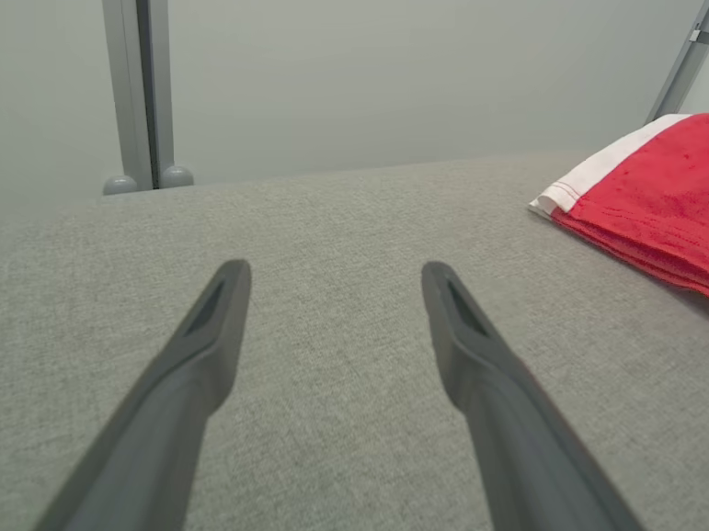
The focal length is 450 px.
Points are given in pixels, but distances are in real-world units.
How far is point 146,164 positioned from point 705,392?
1.921ft

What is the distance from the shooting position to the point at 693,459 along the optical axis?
6.75 inches

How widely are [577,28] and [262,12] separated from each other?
1.879 feet

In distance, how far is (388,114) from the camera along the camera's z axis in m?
0.696

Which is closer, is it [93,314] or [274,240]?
[93,314]

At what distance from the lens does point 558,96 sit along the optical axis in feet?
2.789

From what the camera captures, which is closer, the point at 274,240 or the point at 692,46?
the point at 274,240

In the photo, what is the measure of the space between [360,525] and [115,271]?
0.158 metres

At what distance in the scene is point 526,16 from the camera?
0.705 m

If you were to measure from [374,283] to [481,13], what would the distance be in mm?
612

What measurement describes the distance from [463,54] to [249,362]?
0.668m

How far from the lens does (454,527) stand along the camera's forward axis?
13.8 centimetres

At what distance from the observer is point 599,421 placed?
179mm

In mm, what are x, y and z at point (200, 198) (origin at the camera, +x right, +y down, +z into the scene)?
(-102, -44, 296)

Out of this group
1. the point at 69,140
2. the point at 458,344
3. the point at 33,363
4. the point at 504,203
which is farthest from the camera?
the point at 69,140

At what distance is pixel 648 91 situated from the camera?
0.973 m

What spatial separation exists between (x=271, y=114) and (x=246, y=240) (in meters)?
0.410

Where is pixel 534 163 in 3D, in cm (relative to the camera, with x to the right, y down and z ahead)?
(18.3, -10.4, 45.6)

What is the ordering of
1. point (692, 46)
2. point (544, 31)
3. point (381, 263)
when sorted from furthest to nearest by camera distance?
point (692, 46) → point (544, 31) → point (381, 263)

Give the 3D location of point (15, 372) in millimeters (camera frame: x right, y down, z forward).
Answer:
(-121, 39, 159)

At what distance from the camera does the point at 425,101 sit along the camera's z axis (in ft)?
2.339

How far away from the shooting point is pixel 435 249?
0.265 metres

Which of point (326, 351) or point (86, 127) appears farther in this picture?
point (86, 127)
